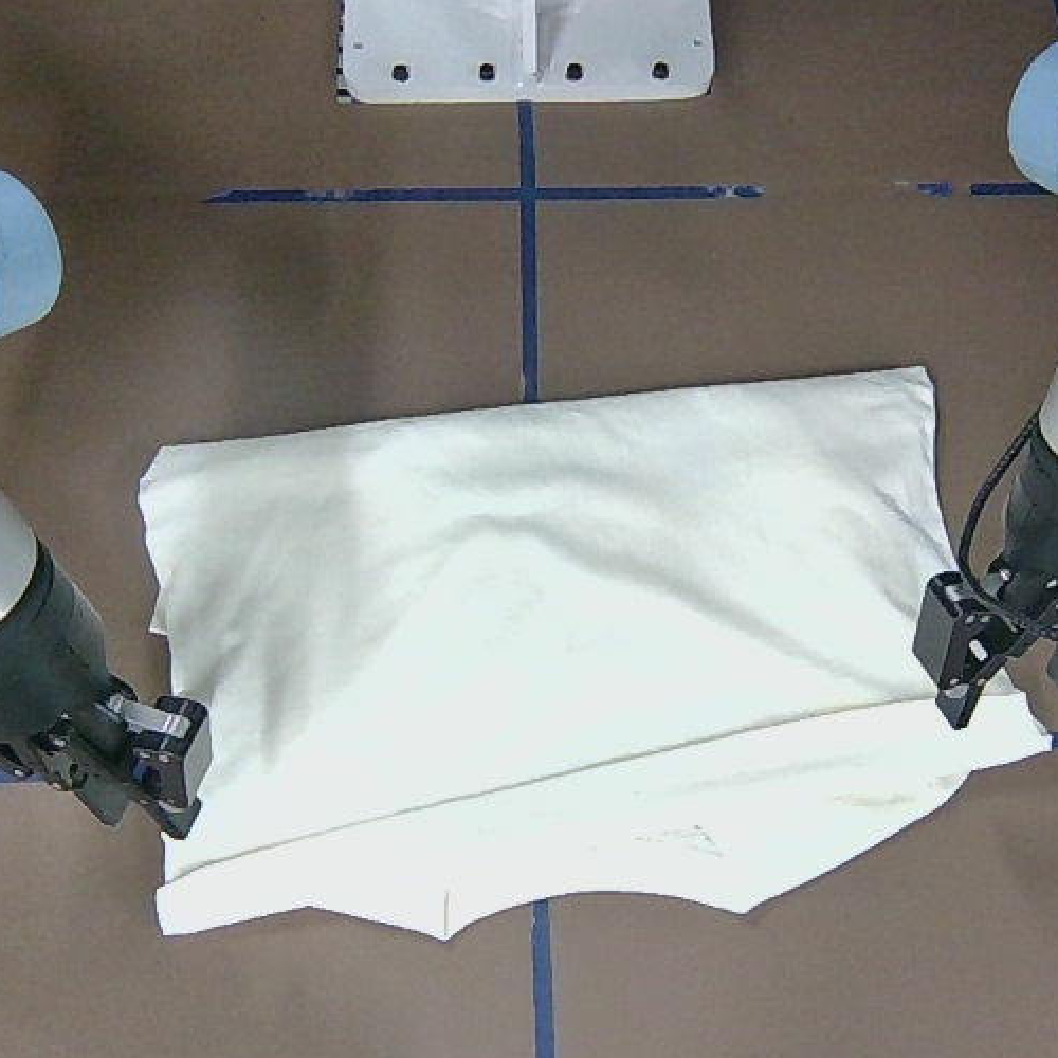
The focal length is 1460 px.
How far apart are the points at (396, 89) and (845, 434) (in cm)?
40.6
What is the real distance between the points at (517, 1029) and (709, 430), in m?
0.372
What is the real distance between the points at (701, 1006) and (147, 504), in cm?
43.3
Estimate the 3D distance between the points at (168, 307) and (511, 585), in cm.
30.2
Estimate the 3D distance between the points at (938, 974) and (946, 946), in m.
0.017
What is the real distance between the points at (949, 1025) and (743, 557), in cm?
28.8
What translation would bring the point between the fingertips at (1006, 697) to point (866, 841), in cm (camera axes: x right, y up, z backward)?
-6.9, -8.4, -3.8
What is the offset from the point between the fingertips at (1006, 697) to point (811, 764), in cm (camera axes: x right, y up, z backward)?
-9.9, -4.2, -4.1
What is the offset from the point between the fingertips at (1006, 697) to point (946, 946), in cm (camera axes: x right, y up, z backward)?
-2.7, -13.8, -2.1
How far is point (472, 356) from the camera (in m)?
0.936
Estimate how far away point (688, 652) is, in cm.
85.3
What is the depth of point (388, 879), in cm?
78.4
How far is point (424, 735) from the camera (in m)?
0.824
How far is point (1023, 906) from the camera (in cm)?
81.4
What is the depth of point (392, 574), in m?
0.866
